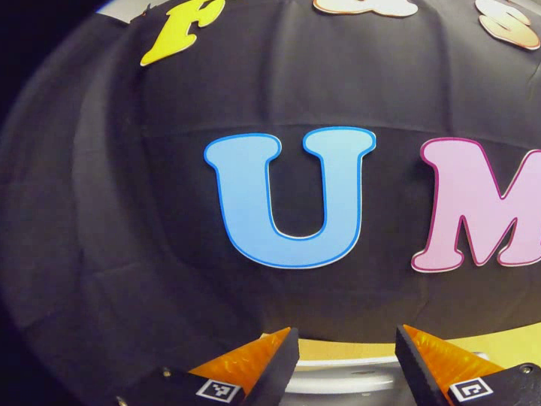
Need depth of point (241, 237) from the camera. (Unit: cm)
50.8

For this image, determine the depth of point (402, 200). (Unit: cm)
40.0

Relative to the camera, is point (280, 106) farther off than point (161, 108)? (yes/no)
No

What's the camera's distance to point (532, 189)? (Unit: cm)
26.7

What is the depth value of point (355, 62)? (Unit: cm)
37.7

